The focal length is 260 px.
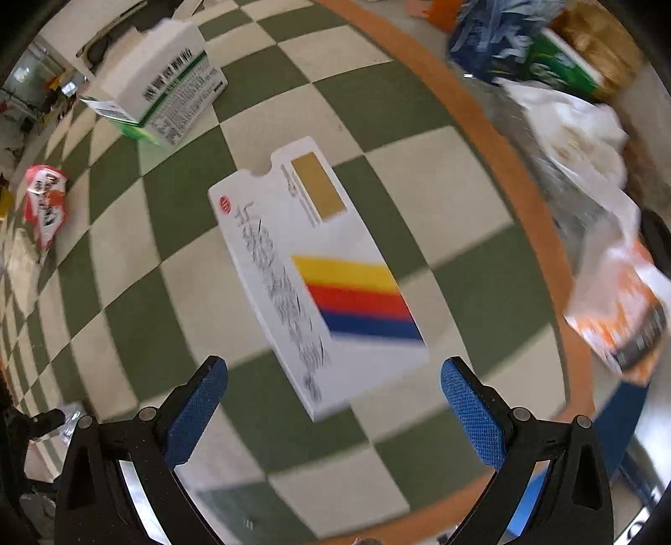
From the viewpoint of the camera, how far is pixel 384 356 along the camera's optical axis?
0.413 ft

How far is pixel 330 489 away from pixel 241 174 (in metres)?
0.20

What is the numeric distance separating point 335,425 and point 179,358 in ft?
0.31

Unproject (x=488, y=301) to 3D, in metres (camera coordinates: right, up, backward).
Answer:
(0.086, -0.009, -0.125)

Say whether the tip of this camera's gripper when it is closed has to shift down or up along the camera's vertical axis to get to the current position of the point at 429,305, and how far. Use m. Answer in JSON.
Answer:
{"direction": "up", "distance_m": 0.026}

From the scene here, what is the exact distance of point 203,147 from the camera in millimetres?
134

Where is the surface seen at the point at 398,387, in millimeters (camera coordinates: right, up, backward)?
(33, -53, -123)

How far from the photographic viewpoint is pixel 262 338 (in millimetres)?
127

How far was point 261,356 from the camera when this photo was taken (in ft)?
0.41

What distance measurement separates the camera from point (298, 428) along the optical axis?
123mm

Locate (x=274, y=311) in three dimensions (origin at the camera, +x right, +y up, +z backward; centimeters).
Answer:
(-3.0, -1.3, -12.9)

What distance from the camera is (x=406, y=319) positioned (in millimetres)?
128

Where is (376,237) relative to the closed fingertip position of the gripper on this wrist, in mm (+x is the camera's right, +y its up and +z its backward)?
(21, 61, -1)

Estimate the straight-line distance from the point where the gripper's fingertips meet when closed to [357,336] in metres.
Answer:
0.01

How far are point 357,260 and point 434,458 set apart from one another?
0.13 m

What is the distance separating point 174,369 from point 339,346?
9.9cm

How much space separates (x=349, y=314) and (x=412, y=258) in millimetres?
43

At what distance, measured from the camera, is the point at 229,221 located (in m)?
0.13

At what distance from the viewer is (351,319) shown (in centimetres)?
12.8

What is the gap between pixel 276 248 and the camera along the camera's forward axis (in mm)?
131

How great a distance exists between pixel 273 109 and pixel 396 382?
0.588 ft

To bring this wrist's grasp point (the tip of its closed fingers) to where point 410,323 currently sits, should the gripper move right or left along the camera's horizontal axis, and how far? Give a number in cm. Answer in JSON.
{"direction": "right", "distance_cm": 3.8}
